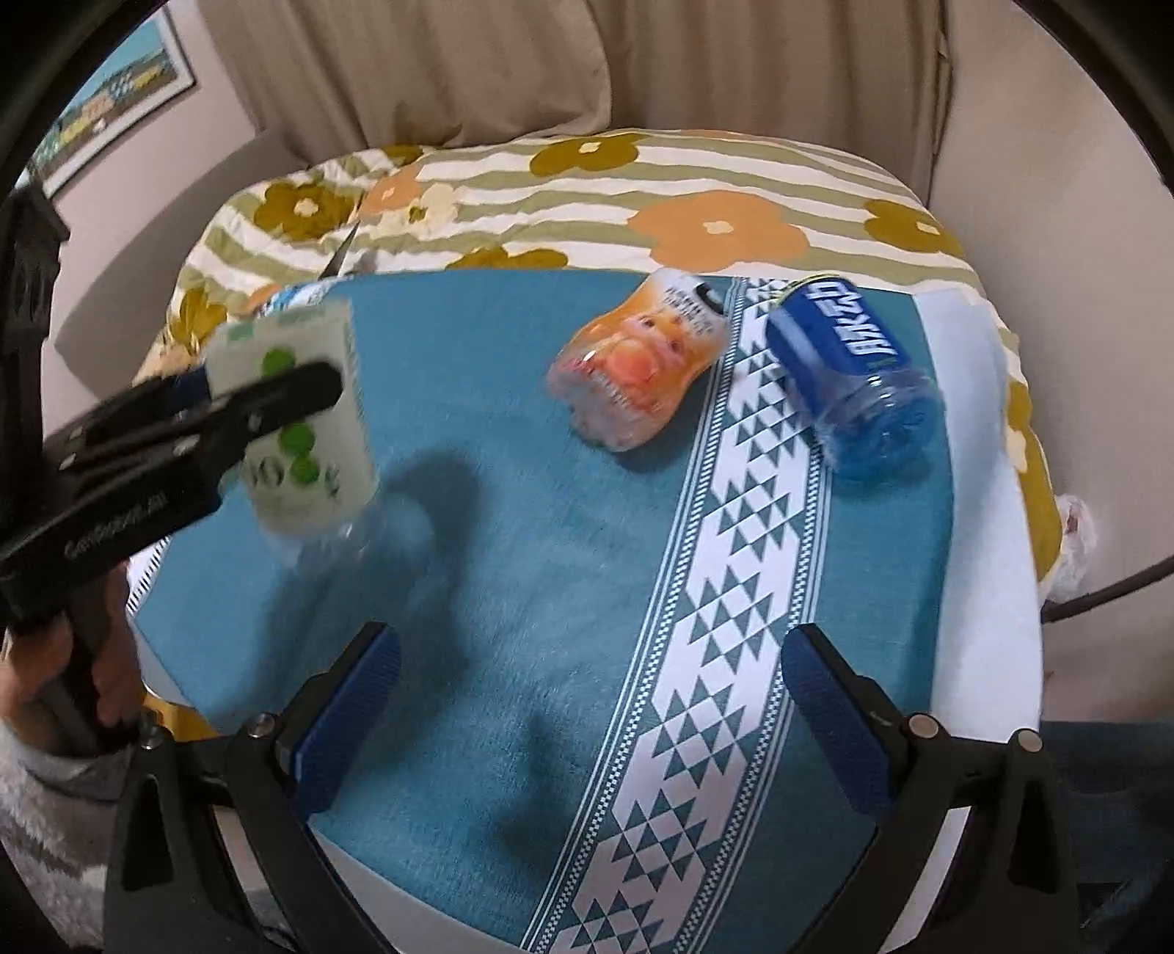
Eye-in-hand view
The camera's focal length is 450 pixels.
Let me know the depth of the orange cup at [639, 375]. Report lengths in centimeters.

18.1

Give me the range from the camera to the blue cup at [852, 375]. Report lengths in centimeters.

15.9

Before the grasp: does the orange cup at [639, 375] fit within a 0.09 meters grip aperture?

Yep

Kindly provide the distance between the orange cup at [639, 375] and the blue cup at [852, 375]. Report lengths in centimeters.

9.1

